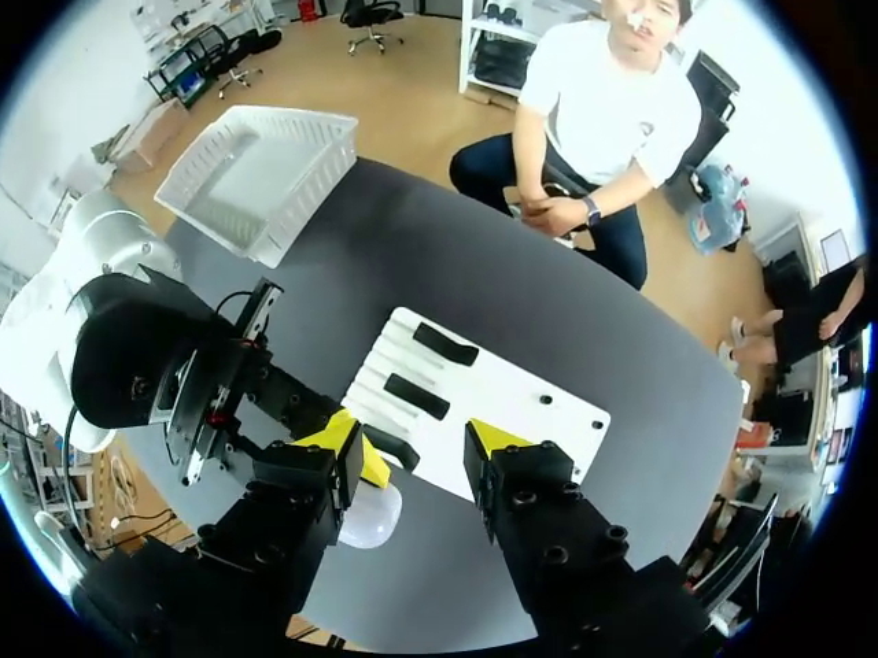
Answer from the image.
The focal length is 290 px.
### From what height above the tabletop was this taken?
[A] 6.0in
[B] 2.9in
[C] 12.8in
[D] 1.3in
C

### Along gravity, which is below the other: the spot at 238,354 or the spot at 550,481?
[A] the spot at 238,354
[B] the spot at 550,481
A

